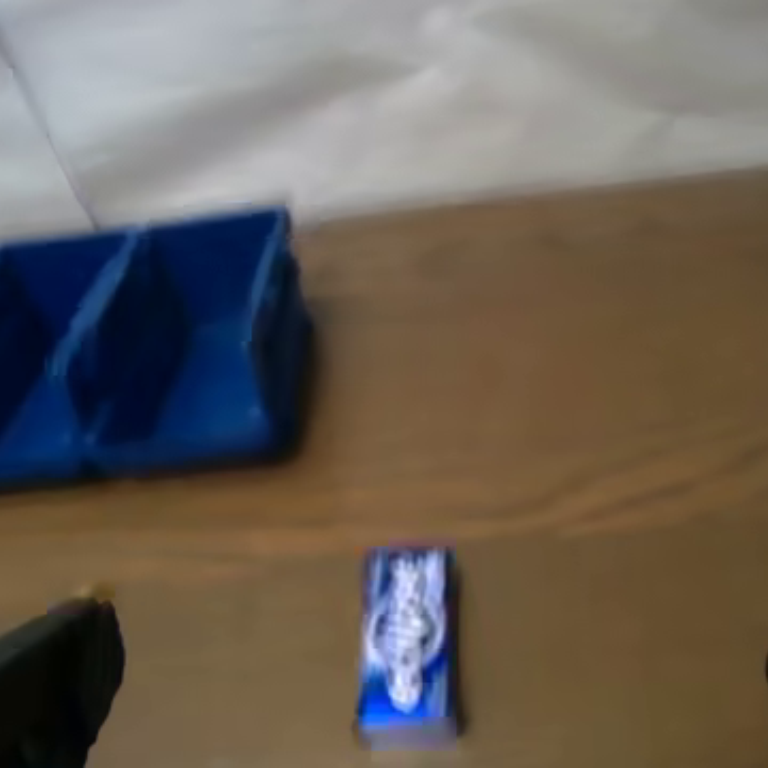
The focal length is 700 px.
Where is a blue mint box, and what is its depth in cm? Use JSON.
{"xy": [406, 702], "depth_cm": 25.1}
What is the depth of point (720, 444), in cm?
36.3
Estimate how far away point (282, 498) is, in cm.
36.9
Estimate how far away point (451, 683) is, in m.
0.26
